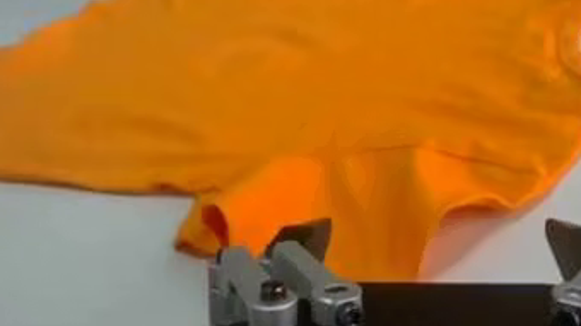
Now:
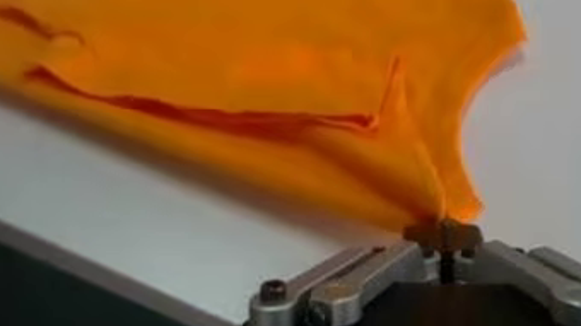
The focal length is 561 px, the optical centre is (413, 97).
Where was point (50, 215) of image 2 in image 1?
out of view
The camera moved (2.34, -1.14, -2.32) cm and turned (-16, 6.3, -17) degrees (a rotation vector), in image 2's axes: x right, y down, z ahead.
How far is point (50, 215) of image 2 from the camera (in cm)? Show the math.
Match in image 1: out of view, so can't triangulate
Estimated depth ≈ 22.3 cm
